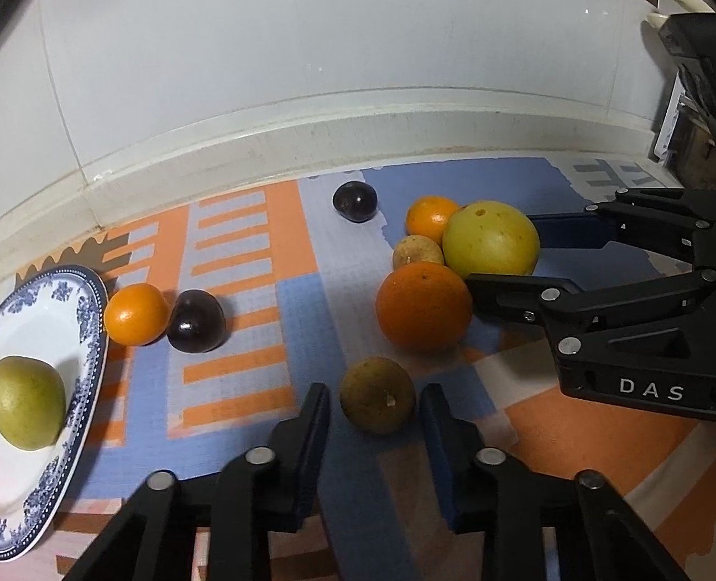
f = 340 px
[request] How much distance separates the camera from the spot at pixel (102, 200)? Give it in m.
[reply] about 0.230 metres
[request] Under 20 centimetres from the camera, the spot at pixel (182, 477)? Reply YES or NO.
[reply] YES
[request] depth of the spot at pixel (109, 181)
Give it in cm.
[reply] about 22.3 centimetres
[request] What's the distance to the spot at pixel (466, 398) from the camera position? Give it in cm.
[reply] about 13.0 centimetres
